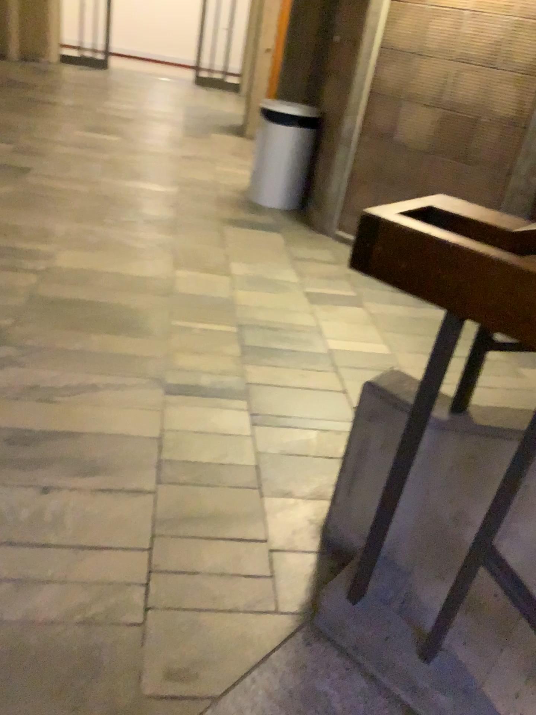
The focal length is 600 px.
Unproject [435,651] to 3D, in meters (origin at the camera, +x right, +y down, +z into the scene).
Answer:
(0.35, 0.63, 1.25)

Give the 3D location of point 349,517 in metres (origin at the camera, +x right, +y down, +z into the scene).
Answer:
(0.21, 0.43, 1.55)

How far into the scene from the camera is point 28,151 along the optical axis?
191 inches

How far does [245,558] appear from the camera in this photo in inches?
60.4

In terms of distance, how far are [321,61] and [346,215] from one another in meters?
1.53

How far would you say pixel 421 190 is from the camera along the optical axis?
368 cm

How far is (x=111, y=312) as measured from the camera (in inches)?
103

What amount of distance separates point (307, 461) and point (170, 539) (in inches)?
21.9

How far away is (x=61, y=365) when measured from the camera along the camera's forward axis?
7.11 ft

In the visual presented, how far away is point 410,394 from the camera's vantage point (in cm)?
140

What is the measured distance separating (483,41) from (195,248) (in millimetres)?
1932

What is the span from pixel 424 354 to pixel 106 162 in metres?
3.34

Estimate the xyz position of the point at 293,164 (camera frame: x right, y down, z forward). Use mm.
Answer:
(196, -1388, 4488)

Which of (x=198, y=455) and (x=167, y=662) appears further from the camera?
(x=198, y=455)

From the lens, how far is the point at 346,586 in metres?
1.41

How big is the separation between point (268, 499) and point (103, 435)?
0.55 meters

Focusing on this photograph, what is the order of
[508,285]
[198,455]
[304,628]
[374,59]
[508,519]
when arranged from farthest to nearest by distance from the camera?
1. [374,59]
2. [198,455]
3. [304,628]
4. [508,519]
5. [508,285]

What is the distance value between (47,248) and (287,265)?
1349 millimetres

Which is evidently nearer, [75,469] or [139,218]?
[75,469]

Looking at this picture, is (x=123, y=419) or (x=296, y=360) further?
(x=296, y=360)

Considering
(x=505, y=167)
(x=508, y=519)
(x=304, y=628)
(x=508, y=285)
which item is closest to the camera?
(x=508, y=285)

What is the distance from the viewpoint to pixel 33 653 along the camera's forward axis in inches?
47.8

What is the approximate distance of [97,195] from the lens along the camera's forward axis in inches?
161
